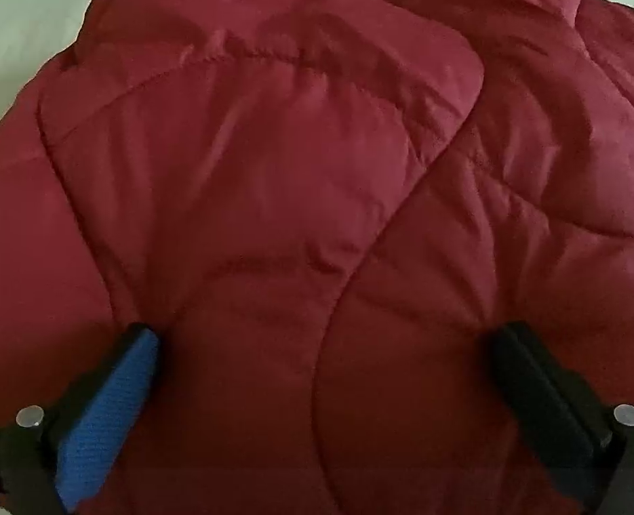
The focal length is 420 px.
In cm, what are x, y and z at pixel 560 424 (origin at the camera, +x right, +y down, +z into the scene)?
(5.1, 3.8, 7.6)

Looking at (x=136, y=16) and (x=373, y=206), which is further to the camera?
(x=136, y=16)

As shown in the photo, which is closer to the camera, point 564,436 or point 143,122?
point 564,436

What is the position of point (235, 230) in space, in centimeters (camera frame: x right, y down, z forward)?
(-2.5, -0.8, 13.1)

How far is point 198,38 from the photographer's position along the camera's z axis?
0.537ft

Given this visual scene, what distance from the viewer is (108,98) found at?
15.8 centimetres

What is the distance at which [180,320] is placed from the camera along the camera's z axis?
0.126m

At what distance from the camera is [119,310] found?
0.128 meters

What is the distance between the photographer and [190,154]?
0.473 feet

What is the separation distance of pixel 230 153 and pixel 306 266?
4.9 cm

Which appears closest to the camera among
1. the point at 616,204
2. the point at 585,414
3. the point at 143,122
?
the point at 585,414

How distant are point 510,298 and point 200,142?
0.118 meters

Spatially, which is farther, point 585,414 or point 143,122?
point 143,122

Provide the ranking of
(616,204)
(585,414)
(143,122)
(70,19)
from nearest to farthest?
(585,414)
(616,204)
(143,122)
(70,19)

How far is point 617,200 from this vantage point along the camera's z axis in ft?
0.409

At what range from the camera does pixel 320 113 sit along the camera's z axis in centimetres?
14.6

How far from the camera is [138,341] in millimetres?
106

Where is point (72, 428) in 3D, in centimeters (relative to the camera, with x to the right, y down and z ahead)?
(-4.8, 3.6, 6.9)

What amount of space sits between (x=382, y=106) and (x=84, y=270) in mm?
122

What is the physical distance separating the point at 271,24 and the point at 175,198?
9.3cm

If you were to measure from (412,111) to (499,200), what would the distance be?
0.149ft

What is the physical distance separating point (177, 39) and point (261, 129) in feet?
0.233

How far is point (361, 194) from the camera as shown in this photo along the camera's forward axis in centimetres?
13.4
